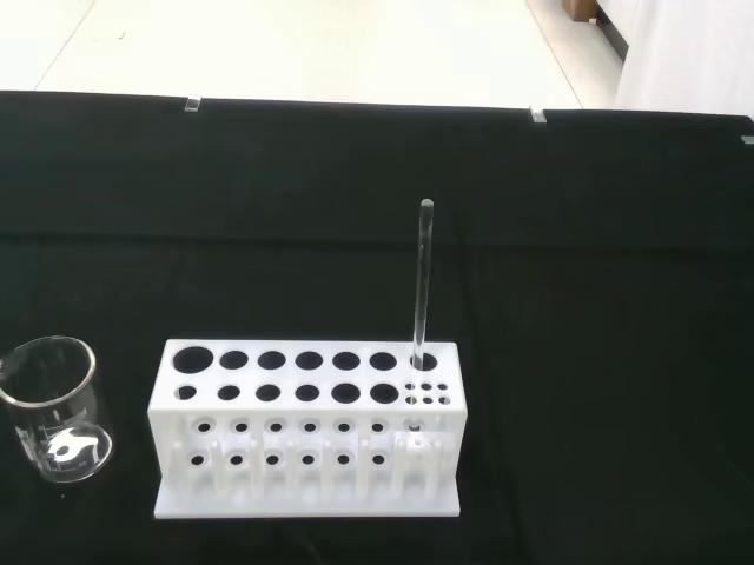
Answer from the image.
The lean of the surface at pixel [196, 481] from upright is 0 degrees.
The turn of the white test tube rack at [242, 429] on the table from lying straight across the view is 1 degree.
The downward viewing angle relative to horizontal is 41 degrees.
